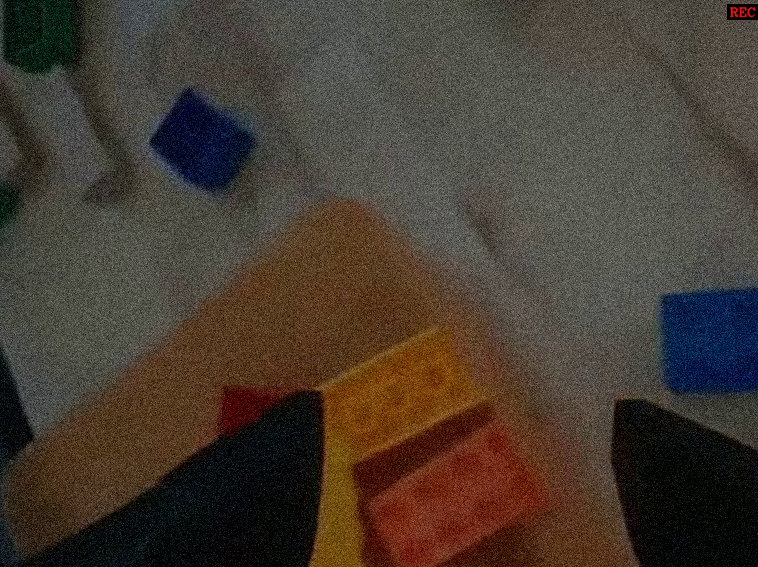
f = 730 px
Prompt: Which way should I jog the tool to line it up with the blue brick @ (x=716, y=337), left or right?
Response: right

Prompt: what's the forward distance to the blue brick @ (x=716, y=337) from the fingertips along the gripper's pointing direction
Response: 114 millimetres

